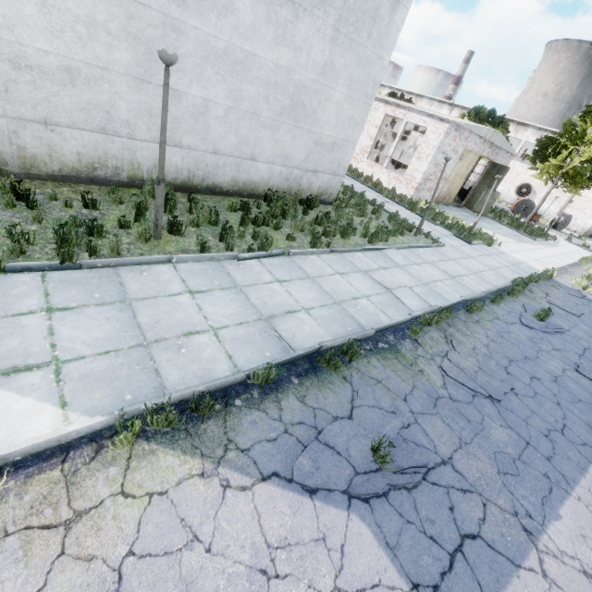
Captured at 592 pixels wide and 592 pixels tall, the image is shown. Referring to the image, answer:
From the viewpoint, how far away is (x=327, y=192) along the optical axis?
12570mm

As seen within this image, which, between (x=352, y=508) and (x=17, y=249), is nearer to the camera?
(x=352, y=508)

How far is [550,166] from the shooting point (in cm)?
2617

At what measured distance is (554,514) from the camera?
4.02 meters

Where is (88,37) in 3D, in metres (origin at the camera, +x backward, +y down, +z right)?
(-6.04, -5.27, -4.23)

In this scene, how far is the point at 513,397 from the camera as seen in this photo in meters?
5.89

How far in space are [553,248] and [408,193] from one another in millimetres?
13267

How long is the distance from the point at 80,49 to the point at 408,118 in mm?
19479

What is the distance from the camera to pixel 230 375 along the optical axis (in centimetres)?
404

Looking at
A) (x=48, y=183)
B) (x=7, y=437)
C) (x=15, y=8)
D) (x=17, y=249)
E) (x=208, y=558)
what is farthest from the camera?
(x=48, y=183)

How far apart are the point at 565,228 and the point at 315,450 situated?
5114 centimetres

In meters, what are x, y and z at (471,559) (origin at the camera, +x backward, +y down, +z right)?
(-3.25, 2.89, 1.92)

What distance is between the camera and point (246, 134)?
909 centimetres

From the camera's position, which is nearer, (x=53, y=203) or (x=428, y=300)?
(x=53, y=203)

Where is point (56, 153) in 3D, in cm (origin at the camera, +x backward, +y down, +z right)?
(-684, -330, -553)

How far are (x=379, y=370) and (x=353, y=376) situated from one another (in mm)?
613

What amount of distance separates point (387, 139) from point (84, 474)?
27.8 m

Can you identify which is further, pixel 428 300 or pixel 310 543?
pixel 428 300

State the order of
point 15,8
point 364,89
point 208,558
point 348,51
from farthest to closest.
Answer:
point 364,89 > point 348,51 > point 15,8 > point 208,558

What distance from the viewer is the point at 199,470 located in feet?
10.3

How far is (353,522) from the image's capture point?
3.18 metres

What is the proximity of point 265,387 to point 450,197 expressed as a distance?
25.1 meters

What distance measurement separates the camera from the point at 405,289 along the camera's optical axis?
8.29m
